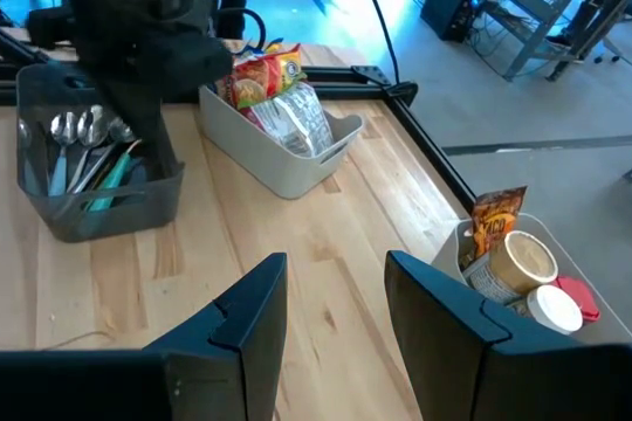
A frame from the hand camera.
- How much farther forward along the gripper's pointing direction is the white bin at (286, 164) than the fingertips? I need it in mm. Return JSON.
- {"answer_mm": 333}
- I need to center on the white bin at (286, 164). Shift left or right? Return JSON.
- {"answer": "left"}
